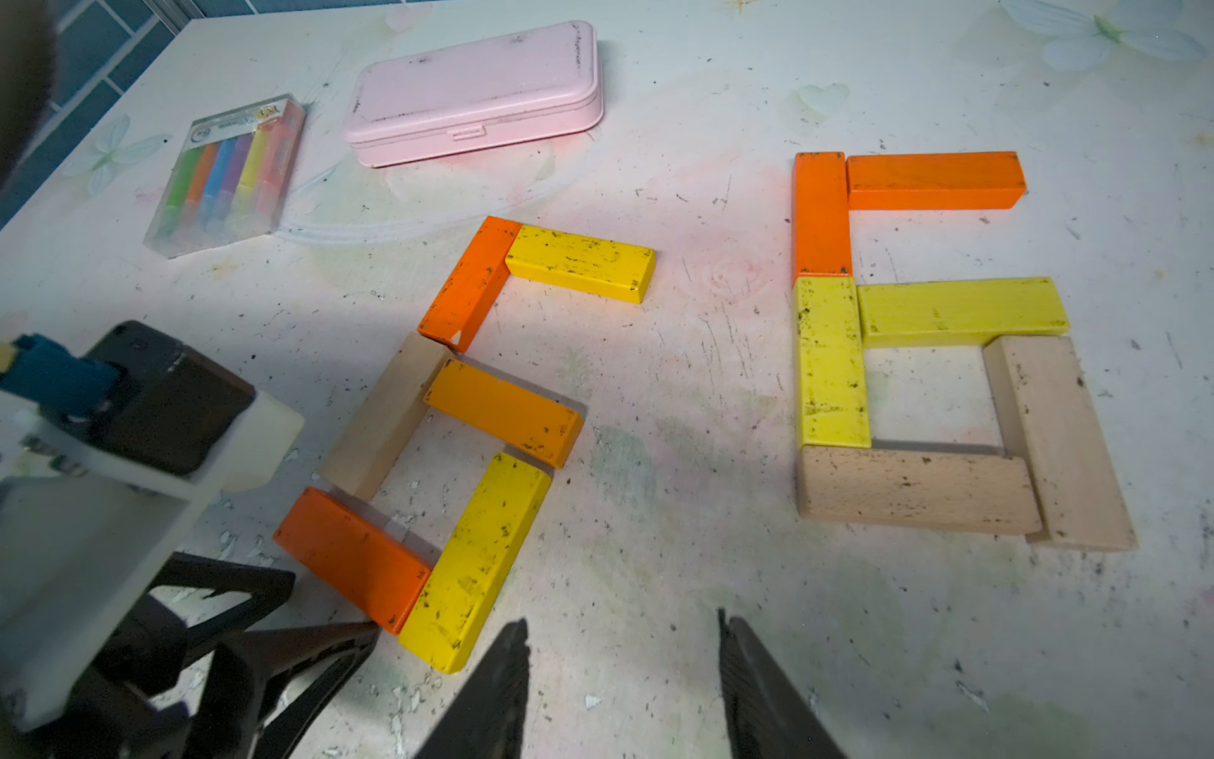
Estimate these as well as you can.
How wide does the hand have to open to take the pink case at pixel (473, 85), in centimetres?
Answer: 8.6 cm.
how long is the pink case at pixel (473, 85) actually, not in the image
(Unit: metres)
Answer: 0.199 m.
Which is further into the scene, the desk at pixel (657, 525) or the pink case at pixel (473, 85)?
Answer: The pink case.
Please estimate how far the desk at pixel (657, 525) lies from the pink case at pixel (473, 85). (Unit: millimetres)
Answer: 323 mm.
